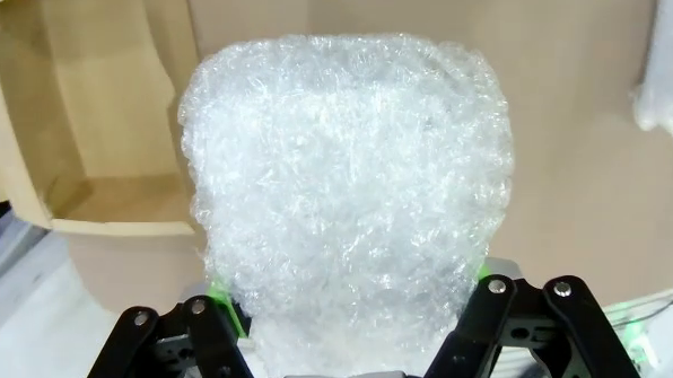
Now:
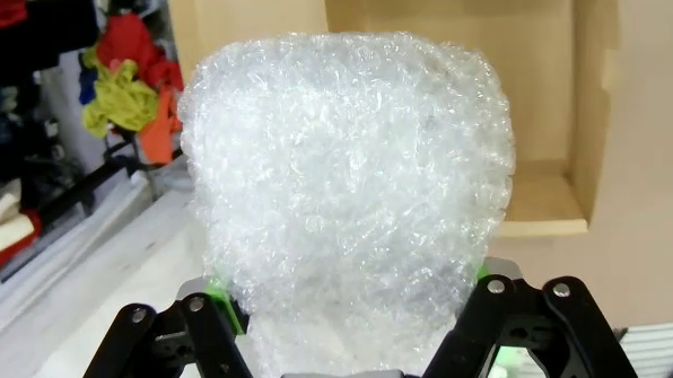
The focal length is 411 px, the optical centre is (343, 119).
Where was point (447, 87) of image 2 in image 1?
moved
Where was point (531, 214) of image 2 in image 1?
[151, 215]
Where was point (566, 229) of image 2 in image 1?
[173, 228]
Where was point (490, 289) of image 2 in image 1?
on the gripper
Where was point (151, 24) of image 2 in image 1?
hidden
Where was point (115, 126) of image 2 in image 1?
hidden
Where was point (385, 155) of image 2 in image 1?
moved
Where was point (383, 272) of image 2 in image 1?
moved
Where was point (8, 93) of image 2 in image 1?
out of view
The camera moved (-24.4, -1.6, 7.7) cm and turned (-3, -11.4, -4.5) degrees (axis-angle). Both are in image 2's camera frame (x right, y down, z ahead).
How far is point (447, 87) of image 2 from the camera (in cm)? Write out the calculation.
Match in image 1: it moved, so can't triangulate
Estimated depth ≈ 10.2 cm
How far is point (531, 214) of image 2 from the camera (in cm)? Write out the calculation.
Match in image 1: (151, 215)
Lens distortion: too large to triangulate
Estimated depth ≈ 27.8 cm
